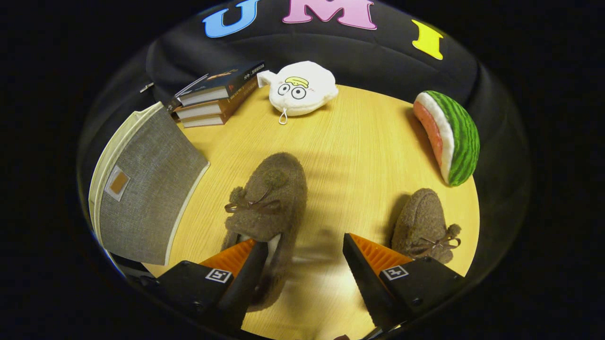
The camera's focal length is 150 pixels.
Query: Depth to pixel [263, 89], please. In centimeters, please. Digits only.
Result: 45
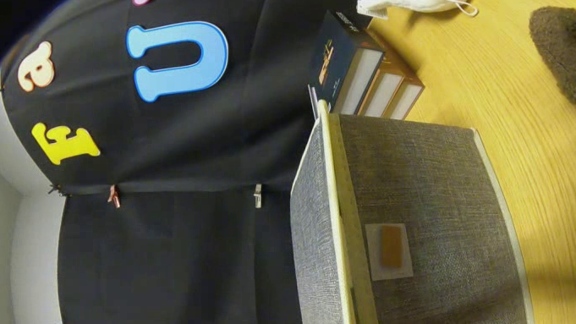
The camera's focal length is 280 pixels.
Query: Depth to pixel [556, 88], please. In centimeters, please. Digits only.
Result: 15
